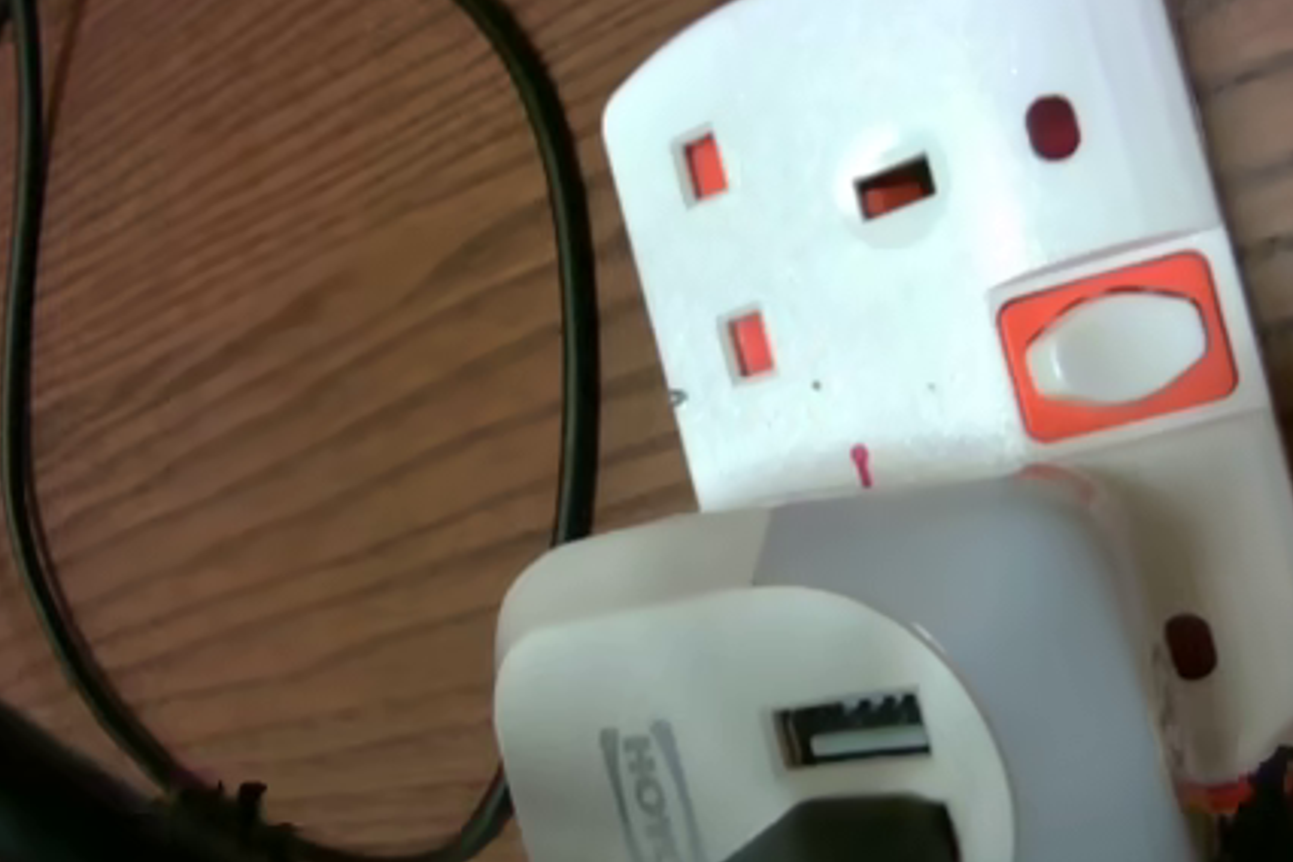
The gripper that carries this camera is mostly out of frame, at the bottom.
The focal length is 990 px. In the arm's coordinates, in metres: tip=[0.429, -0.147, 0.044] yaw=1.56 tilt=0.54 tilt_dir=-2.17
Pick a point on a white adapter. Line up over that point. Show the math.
White adapter: at (769, 657)
Going straight down, the gripper lands at: (741, 843)
Error right in the image ~ 0.005 m
Error up in the image ~ 0.021 m
Image right, in the arm's axes = (cos(yaw), sin(yaw)) = (cos(1.56), sin(1.56)) = (0.011, 1.000)
Image up, in the arm's axes = (-sin(yaw), cos(yaw)) = (-1.000, 0.011)
Move = error right * image right + error up * image up = 0.005 * (0.011, 1.000) + 0.021 * (-1.000, 0.011) = (-0.021, 0.005) m
Target = tip + move = (0.429, -0.147) + (-0.021, 0.005) = (0.408, -0.142) m
Distance to move = sqrt((-0.021)**2 + 0.005**2) = 0.022 m
Lined up already (within 0.02 m)? 0.022 >= 0.02, so no
